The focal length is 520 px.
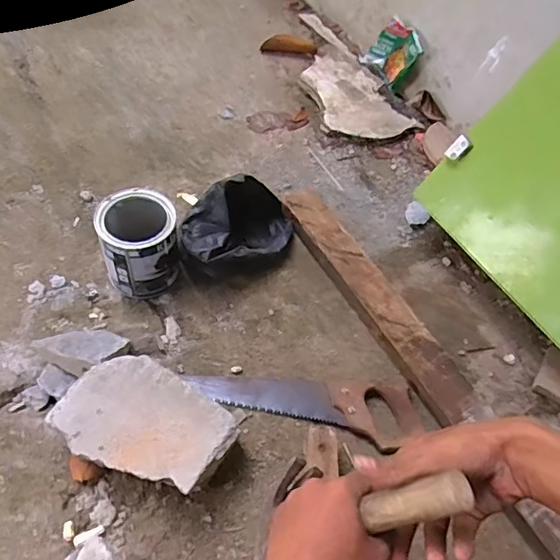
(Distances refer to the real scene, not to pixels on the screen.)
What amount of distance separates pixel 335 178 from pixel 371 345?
0.34m

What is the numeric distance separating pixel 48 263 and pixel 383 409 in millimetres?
560

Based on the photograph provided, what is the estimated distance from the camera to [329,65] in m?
1.13

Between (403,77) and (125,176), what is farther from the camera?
(403,77)

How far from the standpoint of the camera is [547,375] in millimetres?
763

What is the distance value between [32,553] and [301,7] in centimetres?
123.5

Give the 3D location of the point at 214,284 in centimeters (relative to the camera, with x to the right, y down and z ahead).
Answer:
(-10.4, 0.8, 82.6)

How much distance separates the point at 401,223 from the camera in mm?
925

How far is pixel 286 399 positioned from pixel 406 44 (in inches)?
31.25

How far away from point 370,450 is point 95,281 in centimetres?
48.3

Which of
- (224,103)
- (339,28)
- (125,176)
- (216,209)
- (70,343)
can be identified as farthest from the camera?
(339,28)

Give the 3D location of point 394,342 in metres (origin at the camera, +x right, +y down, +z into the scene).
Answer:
(0.165, 0.091, 0.748)

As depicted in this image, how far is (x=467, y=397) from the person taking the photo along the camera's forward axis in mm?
702

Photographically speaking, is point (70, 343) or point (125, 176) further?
point (125, 176)

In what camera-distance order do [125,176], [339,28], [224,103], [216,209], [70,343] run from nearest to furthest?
[70,343] → [216,209] → [125,176] → [224,103] → [339,28]

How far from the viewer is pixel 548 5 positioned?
2.912 feet

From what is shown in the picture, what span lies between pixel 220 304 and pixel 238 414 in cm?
17.9

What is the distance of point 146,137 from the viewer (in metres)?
1.00

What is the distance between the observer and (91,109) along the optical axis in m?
1.02

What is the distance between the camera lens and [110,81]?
1079 millimetres

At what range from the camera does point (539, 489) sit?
377 millimetres

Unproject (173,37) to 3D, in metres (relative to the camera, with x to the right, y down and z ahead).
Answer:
(-0.244, -0.553, 1.182)

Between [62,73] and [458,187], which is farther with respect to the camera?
[62,73]
